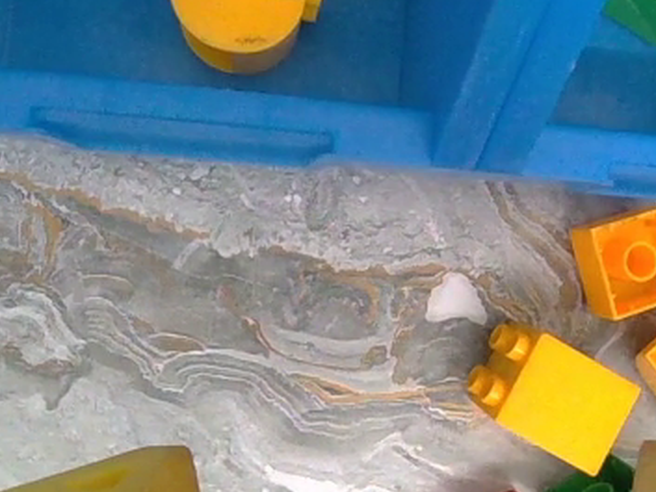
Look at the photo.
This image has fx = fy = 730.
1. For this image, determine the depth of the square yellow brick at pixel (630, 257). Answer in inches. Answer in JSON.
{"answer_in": 9.7}
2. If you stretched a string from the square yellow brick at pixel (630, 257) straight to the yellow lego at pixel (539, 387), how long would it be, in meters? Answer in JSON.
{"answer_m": 0.057}
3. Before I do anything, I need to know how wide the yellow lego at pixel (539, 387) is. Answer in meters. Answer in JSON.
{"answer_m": 0.031}
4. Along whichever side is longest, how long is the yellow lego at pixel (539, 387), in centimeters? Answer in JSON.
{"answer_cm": 4.6}
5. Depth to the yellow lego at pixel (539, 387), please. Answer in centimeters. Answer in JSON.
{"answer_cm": 22.5}
